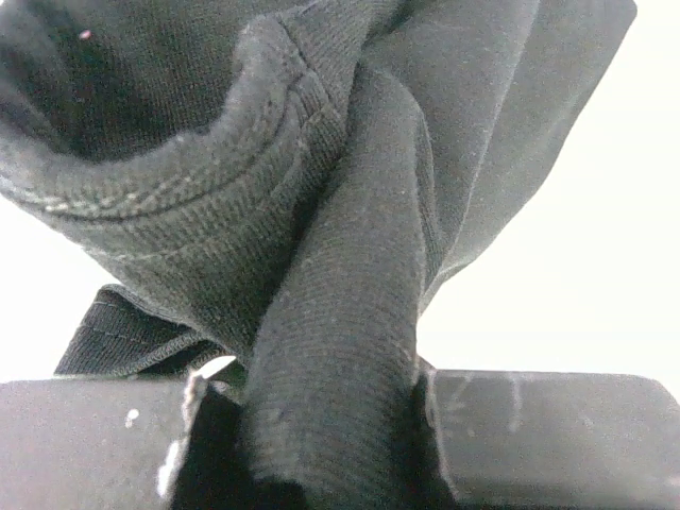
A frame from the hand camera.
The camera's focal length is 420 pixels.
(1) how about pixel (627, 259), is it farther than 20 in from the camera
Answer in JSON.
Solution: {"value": false}
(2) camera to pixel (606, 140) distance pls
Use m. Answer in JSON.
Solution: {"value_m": 0.26}
